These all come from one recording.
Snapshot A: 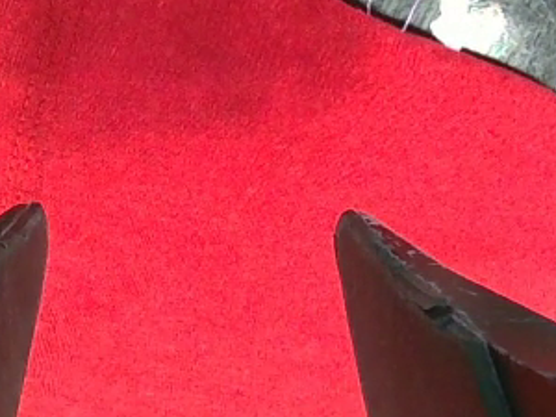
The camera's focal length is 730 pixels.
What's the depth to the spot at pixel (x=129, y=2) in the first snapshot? 15 cm.
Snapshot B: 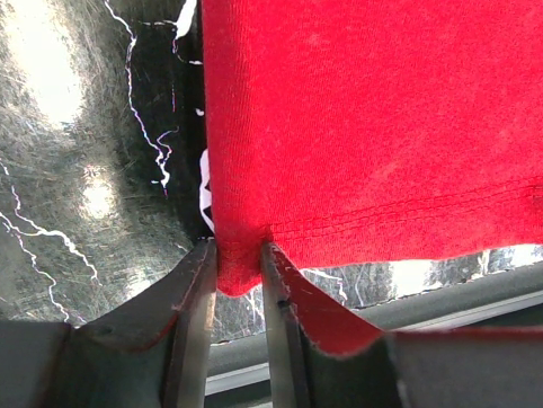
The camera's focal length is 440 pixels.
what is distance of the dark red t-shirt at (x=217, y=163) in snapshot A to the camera 18 cm.
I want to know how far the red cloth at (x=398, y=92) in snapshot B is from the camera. 13 cm.
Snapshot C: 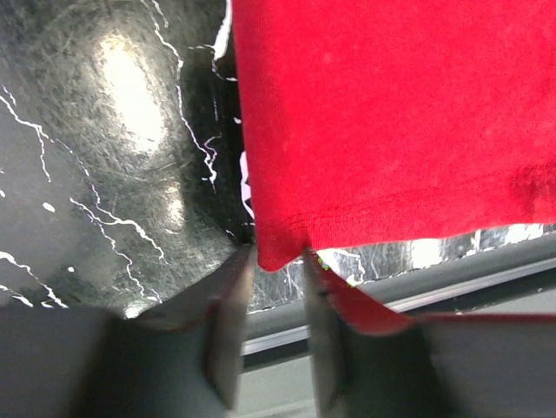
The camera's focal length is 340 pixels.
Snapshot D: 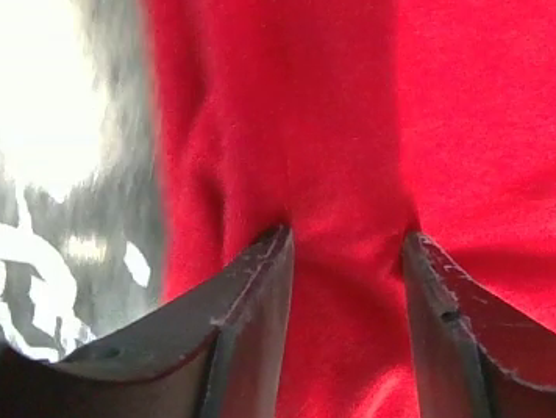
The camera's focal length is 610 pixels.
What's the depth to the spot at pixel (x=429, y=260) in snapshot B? 18 cm.
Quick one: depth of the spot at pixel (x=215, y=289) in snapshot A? 20 cm.
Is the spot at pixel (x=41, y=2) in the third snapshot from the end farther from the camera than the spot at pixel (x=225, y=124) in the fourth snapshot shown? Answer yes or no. No.
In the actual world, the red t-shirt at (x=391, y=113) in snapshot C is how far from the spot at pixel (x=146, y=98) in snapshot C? 9 cm.
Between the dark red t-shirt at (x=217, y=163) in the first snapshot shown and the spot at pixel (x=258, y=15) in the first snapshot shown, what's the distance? 4 cm.
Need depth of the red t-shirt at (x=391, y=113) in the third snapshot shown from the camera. 12 cm.
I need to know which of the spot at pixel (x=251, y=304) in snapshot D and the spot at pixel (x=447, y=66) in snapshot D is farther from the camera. The spot at pixel (x=447, y=66) in snapshot D.
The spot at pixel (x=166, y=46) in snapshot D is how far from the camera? 13 cm.
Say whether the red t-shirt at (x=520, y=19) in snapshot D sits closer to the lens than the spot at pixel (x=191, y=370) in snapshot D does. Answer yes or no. No.
